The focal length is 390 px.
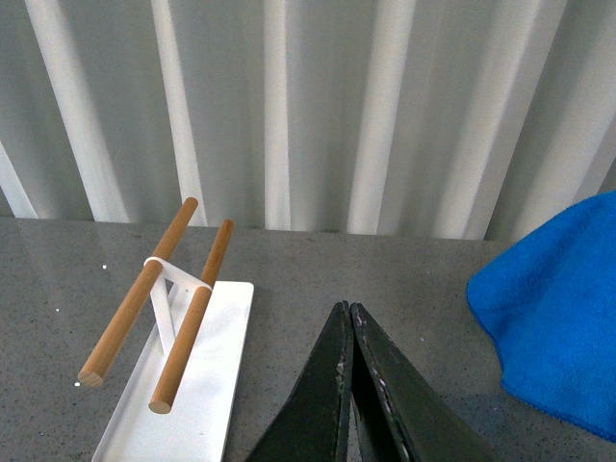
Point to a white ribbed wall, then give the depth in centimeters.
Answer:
[318,107], 56.1 centimeters

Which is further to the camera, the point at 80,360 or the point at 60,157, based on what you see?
the point at 60,157

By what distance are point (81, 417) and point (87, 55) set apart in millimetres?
454

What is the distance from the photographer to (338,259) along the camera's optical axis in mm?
605

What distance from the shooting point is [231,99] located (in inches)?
22.44

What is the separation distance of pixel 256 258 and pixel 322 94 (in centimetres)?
26.4

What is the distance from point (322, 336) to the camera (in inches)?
3.28

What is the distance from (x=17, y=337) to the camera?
44.3cm

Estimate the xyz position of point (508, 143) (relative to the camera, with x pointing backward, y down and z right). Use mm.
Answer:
(-573, -139, 302)

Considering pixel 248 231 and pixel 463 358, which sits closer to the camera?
pixel 463 358

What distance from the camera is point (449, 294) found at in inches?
21.23

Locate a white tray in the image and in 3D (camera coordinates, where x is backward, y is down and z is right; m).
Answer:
(208, 385), at (-0.388, 0.151, -0.101)

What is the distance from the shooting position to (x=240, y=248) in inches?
24.60

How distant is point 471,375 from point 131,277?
0.456m

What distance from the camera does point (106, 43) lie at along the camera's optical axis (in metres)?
0.524

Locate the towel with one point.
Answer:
[558, 326]

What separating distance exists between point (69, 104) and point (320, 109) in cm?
35.9

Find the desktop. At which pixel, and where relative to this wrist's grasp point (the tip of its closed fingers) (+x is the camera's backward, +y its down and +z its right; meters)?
(415, 279), offset (-0.464, 0.042, 0.149)

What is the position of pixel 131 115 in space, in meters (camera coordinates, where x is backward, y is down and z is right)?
(-0.590, -0.188, -0.273)

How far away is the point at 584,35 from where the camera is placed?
50.4cm
